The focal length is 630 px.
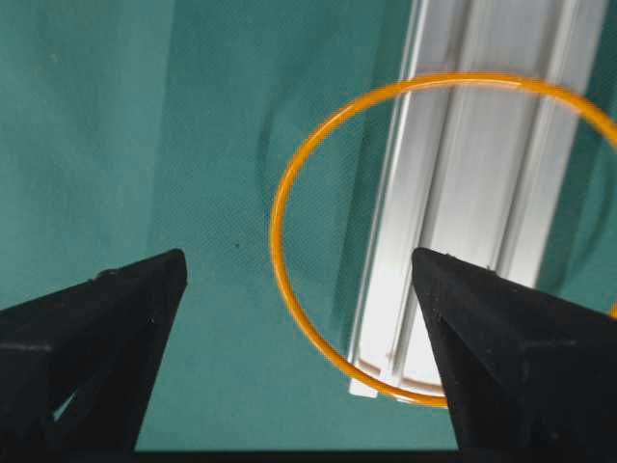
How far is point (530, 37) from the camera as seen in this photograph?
20.7 centimetres

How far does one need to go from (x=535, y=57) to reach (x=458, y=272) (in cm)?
11.7

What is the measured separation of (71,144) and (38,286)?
66 millimetres

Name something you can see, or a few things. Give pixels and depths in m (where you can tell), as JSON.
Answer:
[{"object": "long silver aluminium rail", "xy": [463, 193], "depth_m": 0.223}, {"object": "counter", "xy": [117, 126], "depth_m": 0.248}, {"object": "thin orange rubber band", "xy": [281, 206]}]

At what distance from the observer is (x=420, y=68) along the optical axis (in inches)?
8.29

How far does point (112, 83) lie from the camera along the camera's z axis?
0.242 meters

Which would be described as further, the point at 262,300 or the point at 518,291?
the point at 262,300

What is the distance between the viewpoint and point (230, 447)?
0.985ft

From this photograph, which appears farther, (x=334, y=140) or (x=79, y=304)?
(x=334, y=140)

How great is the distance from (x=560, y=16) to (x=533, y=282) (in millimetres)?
93

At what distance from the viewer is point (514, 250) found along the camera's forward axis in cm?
22.8

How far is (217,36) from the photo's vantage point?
0.777 ft

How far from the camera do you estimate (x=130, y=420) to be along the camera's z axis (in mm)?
124

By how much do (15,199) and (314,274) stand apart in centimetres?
12.7

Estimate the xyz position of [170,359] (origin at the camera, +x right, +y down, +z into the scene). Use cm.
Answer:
(-6.1, 5.4, 28.4)

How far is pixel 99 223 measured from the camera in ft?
0.853

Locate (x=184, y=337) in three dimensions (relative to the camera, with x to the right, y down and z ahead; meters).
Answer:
(-0.053, 0.043, 0.279)

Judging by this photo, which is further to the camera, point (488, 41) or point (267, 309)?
point (267, 309)
